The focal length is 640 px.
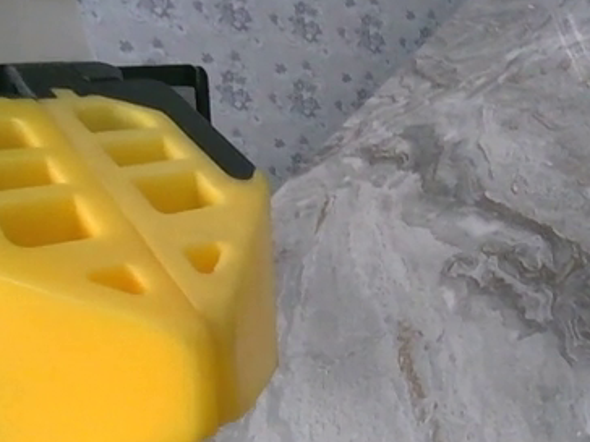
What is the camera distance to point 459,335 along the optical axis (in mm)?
390

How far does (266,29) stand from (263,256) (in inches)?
25.83

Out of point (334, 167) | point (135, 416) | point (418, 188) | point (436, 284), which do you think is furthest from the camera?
point (334, 167)

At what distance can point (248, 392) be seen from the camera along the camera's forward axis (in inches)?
3.02

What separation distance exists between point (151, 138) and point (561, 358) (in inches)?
11.73

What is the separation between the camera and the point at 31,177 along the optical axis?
3.45 inches

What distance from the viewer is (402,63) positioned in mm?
719

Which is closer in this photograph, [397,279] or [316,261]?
[397,279]

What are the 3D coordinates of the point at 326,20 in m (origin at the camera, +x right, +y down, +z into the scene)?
(0.037, -0.228, 0.732)

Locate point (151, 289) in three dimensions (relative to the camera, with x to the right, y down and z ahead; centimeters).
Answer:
(-1.6, 0.8, 7.1)

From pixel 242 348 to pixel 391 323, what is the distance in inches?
14.81

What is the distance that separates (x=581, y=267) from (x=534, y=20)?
0.327 metres

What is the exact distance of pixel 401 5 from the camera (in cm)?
76.2

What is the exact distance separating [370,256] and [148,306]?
1.464 feet

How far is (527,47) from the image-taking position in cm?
57.3

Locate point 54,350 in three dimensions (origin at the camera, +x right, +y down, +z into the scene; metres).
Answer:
(-0.026, 0.014, 0.070)

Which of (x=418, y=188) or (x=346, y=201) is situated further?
(x=346, y=201)

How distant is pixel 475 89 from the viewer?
0.582 m

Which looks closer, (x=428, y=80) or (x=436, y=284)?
(x=436, y=284)

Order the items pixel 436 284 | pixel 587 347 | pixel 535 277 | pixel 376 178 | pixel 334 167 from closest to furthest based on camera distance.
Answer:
pixel 587 347 < pixel 535 277 < pixel 436 284 < pixel 376 178 < pixel 334 167

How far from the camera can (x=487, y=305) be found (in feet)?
1.286

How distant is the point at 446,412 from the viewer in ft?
1.165

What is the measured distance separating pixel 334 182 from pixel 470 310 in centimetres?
26.2
